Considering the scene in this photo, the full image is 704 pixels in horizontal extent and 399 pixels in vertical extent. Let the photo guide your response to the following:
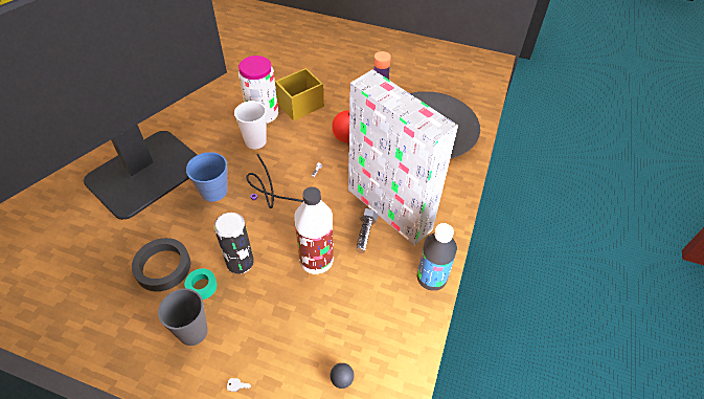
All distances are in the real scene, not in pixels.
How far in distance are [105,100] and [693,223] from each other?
7.626 feet

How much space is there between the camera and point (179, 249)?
38.89 inches

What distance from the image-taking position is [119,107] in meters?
0.98

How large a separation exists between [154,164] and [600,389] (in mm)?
1612

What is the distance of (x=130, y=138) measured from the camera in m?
1.06

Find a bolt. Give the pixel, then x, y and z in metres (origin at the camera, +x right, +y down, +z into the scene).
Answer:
[367, 222], at (0.031, 0.046, 1.035)

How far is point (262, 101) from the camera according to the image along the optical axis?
46.27 inches

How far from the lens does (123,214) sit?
105.5 cm

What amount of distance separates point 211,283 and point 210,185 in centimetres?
20.3

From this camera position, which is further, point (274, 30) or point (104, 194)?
point (274, 30)

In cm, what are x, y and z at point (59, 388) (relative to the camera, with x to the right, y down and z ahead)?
(-32.4, 20.7, 57.1)

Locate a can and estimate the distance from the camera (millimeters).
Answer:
(234,242), 898 millimeters

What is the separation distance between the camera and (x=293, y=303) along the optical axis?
95.0 cm

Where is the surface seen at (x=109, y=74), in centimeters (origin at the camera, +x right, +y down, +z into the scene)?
(-44.5, -22.8, 92.7)

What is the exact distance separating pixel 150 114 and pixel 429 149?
59.6 cm

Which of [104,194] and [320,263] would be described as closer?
[320,263]

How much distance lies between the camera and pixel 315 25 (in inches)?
59.06

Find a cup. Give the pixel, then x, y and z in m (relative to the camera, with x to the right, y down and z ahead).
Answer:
(183,313), at (-0.296, 0.199, 0.902)

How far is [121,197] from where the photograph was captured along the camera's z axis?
108.1cm
